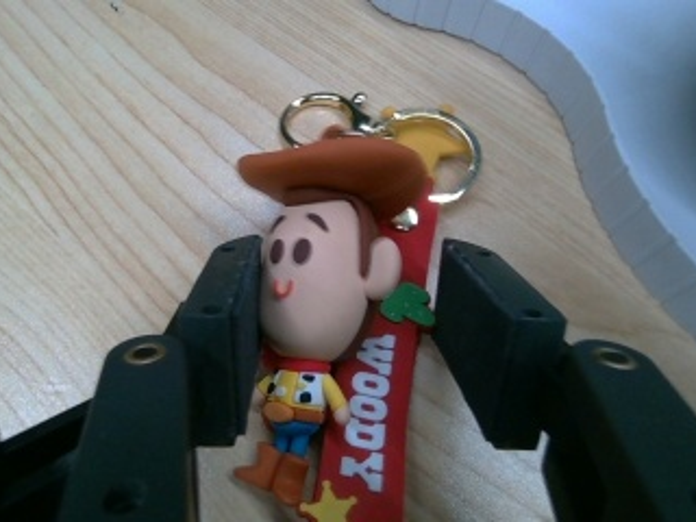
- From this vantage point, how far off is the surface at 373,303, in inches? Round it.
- 4 inches.
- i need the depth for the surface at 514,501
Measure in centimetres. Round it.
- 10 centimetres.
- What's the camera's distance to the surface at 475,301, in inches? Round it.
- 3 inches.
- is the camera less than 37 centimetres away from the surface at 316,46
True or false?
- True.
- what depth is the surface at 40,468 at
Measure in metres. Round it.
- 0.06 metres.
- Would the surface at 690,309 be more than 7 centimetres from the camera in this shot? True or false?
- True.
